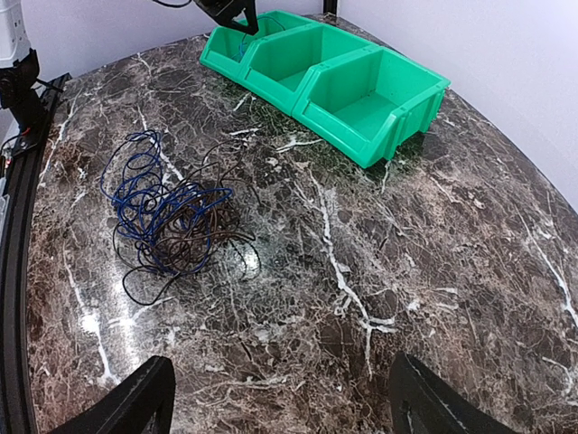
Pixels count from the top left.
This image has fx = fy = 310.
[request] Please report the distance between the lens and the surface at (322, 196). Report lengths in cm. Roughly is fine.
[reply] The surface at (322, 196) sits about 33 centimeters away.
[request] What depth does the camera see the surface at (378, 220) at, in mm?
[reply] Approximately 312 millimeters.
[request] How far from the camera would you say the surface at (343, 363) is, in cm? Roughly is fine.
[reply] 23 centimeters from the camera.
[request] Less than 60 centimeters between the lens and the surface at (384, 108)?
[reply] yes
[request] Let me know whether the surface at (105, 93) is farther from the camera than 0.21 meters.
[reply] yes
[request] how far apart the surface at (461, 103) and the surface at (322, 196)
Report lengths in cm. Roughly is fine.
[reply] I get 34 centimeters.
